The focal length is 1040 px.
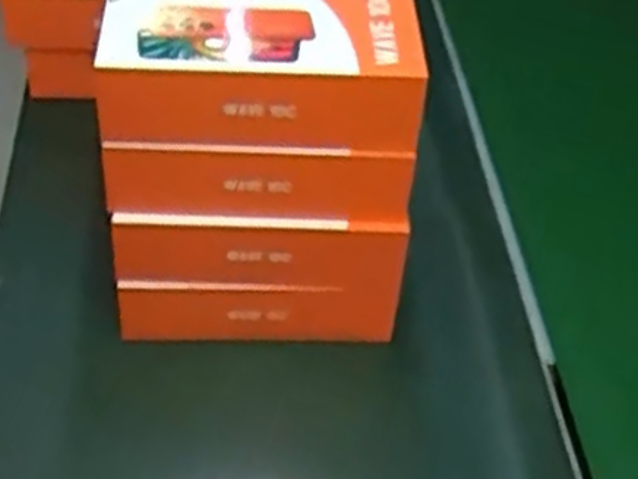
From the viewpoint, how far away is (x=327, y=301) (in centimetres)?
70.0

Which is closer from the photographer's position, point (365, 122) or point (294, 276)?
point (365, 122)

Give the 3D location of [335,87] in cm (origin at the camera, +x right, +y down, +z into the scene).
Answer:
(0.9, -8.5, 58.1)

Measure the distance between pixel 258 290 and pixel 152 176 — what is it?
0.116 metres

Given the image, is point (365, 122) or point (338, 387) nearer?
point (365, 122)

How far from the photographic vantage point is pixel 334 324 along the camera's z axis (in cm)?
71.6

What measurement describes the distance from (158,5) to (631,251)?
80.7 centimetres

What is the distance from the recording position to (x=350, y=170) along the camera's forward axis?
62.2 cm

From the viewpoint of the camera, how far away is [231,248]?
25.96 inches

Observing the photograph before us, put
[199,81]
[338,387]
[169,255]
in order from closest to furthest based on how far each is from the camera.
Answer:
1. [199,81]
2. [169,255]
3. [338,387]

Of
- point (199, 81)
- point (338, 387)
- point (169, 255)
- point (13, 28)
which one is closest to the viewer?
point (199, 81)

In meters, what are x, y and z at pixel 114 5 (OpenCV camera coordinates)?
(-0.120, -0.137, 0.603)

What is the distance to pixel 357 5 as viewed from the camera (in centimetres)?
61.6

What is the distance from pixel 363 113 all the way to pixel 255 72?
68 mm

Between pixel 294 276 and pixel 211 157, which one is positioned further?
pixel 294 276

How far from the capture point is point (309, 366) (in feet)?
2.405

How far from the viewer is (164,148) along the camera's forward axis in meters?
0.604

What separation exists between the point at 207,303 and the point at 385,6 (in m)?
0.228

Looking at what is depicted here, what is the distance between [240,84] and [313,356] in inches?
9.17

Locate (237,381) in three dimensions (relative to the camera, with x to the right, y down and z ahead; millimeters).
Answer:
(-57, 99, 731)

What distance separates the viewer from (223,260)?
0.668 meters

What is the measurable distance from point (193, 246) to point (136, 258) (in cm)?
3.8

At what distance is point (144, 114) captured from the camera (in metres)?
0.586
